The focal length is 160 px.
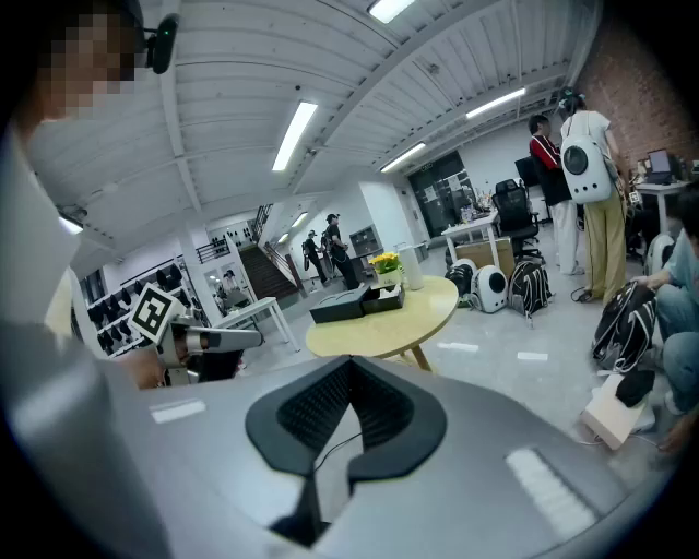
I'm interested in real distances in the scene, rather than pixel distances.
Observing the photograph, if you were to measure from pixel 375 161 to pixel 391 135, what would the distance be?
95.0cm

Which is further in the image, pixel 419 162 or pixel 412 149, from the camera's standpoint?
pixel 419 162

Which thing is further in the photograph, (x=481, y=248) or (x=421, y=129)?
(x=421, y=129)

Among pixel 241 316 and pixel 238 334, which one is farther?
pixel 241 316

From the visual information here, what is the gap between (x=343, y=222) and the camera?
171.82 inches

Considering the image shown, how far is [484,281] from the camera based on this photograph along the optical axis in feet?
4.023

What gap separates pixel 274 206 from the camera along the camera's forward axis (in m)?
4.171

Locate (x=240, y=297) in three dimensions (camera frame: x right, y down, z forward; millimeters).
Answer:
(-2377, 469, 3027)

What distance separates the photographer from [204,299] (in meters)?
2.346

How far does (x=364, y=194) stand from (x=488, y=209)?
264.3 centimetres

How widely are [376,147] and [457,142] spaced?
2247mm

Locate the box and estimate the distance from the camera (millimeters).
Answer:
(355, 302), 578 millimeters

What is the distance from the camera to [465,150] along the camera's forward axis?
130.47 inches

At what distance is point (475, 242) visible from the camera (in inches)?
67.20

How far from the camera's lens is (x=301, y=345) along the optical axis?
208.5 centimetres

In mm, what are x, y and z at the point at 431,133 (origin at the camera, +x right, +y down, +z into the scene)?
(1627, -2972, 2619)

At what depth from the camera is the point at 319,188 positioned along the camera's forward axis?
13.276 ft

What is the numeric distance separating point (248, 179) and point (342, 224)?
2.564m
